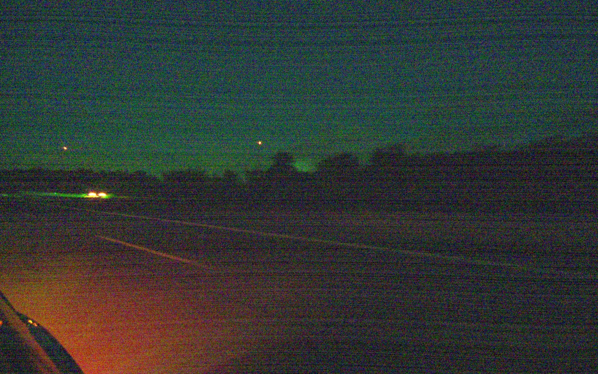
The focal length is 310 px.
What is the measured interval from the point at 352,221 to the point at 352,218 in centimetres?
12

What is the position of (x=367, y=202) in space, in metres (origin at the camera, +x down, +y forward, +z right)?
(1.70, 33.90, 7.94)

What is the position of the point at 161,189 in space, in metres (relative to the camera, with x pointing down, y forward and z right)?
(0.88, 70.83, -30.36)

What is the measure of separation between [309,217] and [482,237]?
5.76 m

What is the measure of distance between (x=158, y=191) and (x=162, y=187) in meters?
1.47

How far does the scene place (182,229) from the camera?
11774mm

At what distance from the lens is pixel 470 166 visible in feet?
206

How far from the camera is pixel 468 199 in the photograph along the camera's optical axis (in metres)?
28.4

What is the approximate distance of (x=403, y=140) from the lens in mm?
76738

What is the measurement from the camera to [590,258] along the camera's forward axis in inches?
253

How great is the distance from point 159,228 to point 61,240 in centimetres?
315

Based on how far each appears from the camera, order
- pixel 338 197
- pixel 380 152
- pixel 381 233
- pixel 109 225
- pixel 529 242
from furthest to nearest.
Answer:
pixel 380 152
pixel 338 197
pixel 109 225
pixel 381 233
pixel 529 242

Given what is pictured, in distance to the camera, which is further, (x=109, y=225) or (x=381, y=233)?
(x=109, y=225)

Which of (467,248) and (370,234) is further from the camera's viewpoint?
(370,234)

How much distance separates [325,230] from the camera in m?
11.1

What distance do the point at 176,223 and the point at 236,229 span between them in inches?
155

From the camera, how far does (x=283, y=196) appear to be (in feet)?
141

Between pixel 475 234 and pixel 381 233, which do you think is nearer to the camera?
pixel 475 234

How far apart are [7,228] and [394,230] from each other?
1526cm

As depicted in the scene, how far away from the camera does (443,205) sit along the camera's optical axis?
29.2 meters

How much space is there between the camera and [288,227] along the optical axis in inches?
477

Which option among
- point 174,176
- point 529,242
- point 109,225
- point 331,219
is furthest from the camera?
point 174,176

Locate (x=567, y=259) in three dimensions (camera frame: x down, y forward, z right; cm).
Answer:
(143, 624, 548)
